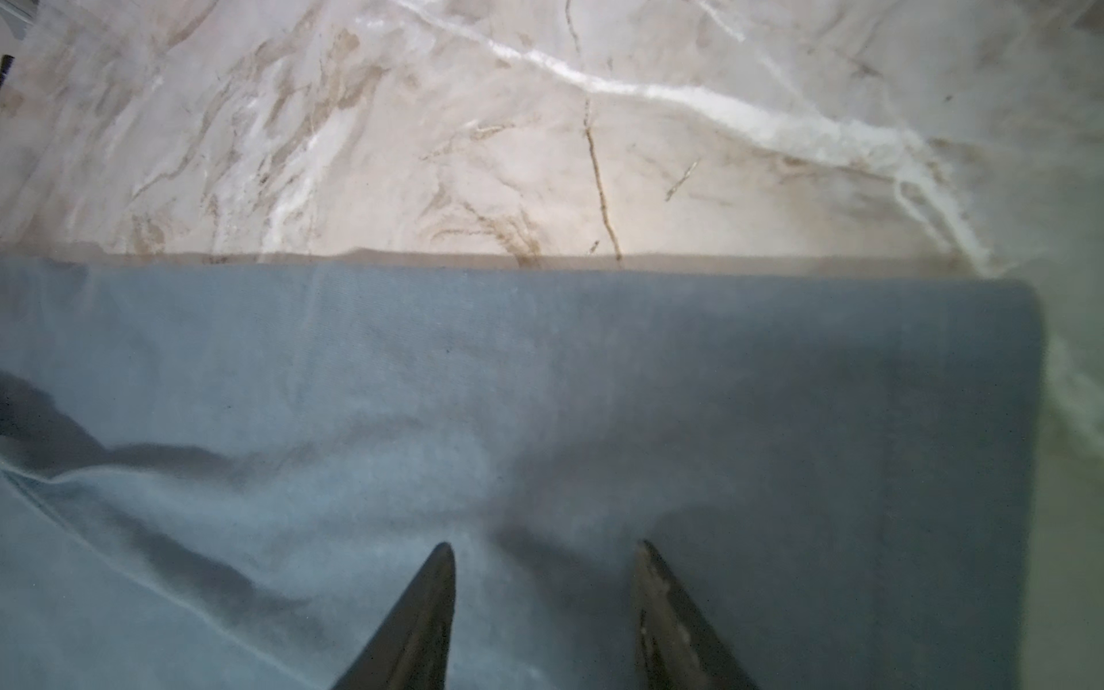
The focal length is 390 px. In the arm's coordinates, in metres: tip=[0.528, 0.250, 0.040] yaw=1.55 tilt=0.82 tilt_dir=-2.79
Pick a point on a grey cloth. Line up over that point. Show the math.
Grey cloth: at (259, 427)
Where the gripper would land: (558, 550)
Error right in the picture ≈ -0.124 m
Error up in the picture ≈ 0.034 m
Picture right, in the arm's axes = (cos(yaw), sin(yaw)) = (cos(1.55), sin(1.55)) = (0.021, 1.000)
Picture up, in the arm's axes = (-sin(yaw), cos(yaw)) = (-1.000, 0.021)
Move = error right · picture right + error up · picture up = -0.124 · (0.021, 1.000) + 0.034 · (-1.000, 0.021) = (-0.037, -0.123) m
Target = tip + move = (0.528, 0.250) + (-0.037, -0.123) = (0.491, 0.127) m
Length of the move = √((-0.037)² + (-0.123)²) = 0.128 m
Lined up to begin with (within 0.02 m)? 0.128 ≥ 0.02, so no
